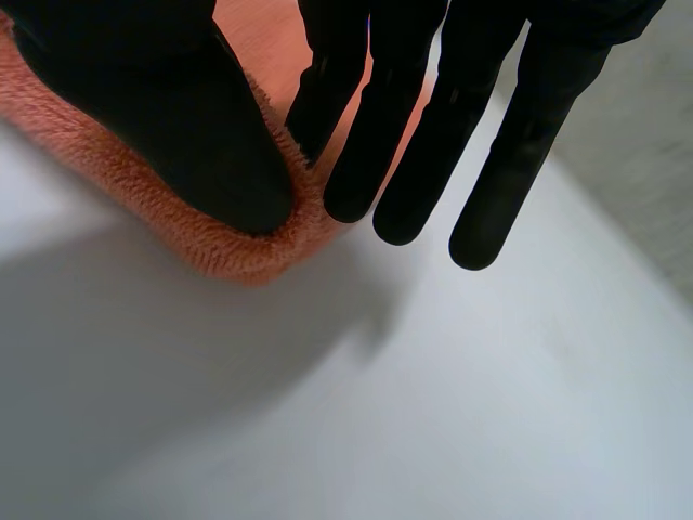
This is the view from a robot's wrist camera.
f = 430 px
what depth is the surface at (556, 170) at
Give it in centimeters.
56.6 cm
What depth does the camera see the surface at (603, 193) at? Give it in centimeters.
56.1 cm
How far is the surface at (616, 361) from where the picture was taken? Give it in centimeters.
30.7 cm
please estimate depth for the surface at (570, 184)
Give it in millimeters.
573 mm
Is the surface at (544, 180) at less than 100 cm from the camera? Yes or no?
Yes
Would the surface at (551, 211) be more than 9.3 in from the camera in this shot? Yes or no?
Yes
